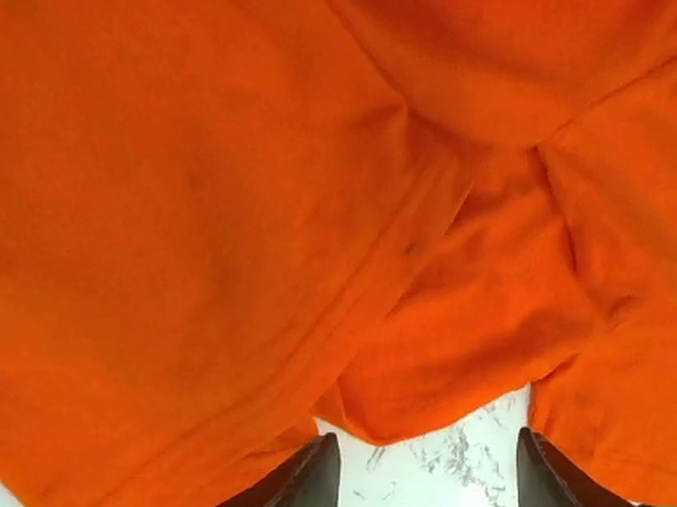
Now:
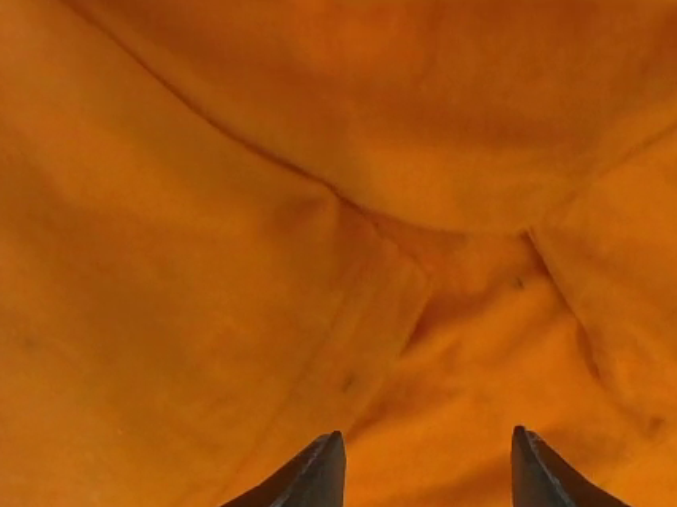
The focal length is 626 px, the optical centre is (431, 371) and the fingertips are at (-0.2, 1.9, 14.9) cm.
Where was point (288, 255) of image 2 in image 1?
[374, 143]
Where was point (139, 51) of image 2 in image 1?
out of view
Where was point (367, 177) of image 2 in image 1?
[432, 90]
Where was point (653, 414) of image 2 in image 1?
[611, 303]
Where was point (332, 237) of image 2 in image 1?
[403, 137]
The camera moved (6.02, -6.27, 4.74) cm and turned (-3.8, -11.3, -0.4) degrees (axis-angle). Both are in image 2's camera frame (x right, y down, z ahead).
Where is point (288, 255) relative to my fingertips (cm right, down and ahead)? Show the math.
Same point in image 1: (374, 143)
Lens distortion: small
Corrected for the turn = (374, 143) rotated by (3.8, 11.3, 0.4) degrees = (500, 94)
Parallax in x = 500 - 288 = 212 px
Pixels from centre = 500 - 431 = 69 px
Depth = (focal length · move right - pixels from centre · move ahead) / parallax = (626 · 6.02 - 69 · 4.74) / 212 = (3768.52 - 327.06) / 212 = 3441.46 / 212 = 16.2 cm
Right of the camera = (x - centre x) · depth / focal length = (288 - 431) · 16.2 / 626 = -3.7 cm
Down from the camera = (y - centre y) · depth / focal length = (255 - 371) · 16.2 / 626 = -3.0 cm
From the fingertips = (right, down, depth) - fingertips = (-3.7, -3.0, 16.2) - (-0.2, 1.9, 14.9) = (-3.5, -4.9, 1.3) cm
Between the fingers? no
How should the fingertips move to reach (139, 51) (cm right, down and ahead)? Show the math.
Same point in image 1: out of view, so can't triangulate
Estimated depth ≈ 13.2 cm
Right of the camera ≈ -6.3 cm
Down from the camera ≈ -6.8 cm
From the fingertips = (right, down, depth) - fingertips = (-6.3, -6.8, 13.2) - (-0.2, 1.9, 14.9) = (-6.1, -8.7, -1.7) cm
Between the fingers? no
